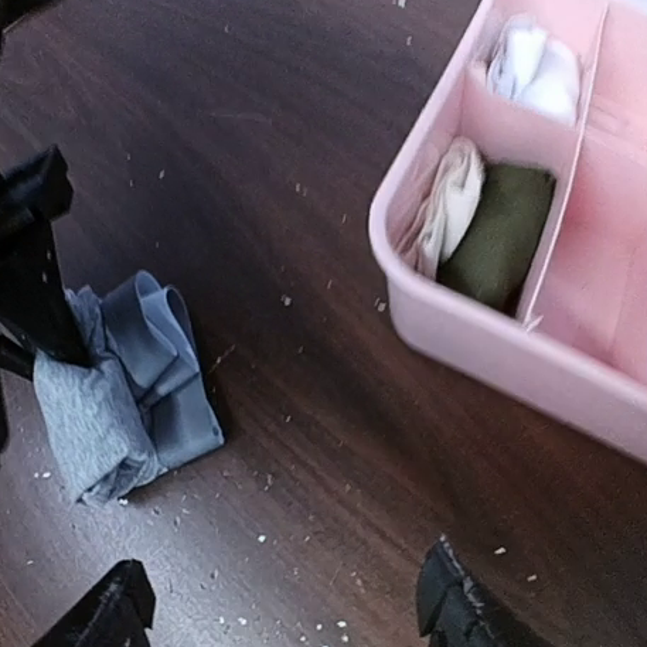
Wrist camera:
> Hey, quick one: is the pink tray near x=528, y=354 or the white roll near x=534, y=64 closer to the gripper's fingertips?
The pink tray.
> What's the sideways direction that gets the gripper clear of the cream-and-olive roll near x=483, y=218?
Left.
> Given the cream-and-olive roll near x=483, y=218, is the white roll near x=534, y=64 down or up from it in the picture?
Up.
